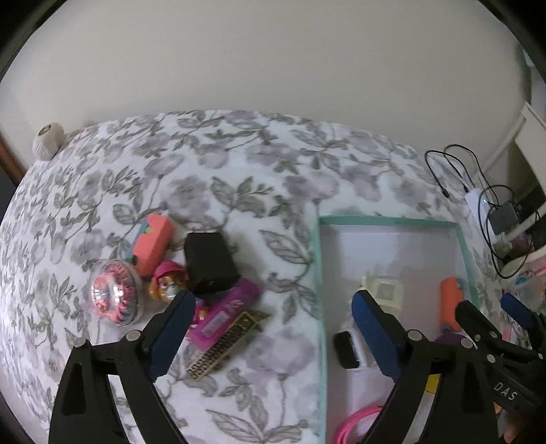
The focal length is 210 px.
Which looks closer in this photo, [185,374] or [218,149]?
[185,374]

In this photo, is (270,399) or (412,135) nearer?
(270,399)

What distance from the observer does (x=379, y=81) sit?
265 millimetres

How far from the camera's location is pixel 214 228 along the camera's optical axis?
0.23 metres

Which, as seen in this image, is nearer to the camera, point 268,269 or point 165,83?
point 268,269

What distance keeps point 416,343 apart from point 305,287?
0.479 ft

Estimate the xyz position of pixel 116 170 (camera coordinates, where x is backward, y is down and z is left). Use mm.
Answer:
(-266, -106, 259)

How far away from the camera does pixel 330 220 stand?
21.1cm

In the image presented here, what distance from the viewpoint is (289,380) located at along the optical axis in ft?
0.53

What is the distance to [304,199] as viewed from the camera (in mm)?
250

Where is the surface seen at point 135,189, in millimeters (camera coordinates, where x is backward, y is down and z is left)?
(-249, -64, 194)

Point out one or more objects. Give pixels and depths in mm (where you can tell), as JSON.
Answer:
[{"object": "black box", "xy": [208, 263], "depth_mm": 178}, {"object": "gold comb", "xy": [222, 345], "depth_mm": 158}, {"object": "magenta bar", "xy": [225, 314], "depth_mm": 167}, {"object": "clear ball", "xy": [116, 297]}, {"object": "orange block", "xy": [154, 243], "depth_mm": 195}]

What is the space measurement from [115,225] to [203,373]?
0.701ft

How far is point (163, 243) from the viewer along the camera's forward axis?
0.674ft

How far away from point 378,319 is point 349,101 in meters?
0.38

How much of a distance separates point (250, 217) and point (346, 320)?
15.1 centimetres

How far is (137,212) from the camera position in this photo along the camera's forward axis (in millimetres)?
232

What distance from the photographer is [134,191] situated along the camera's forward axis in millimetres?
247
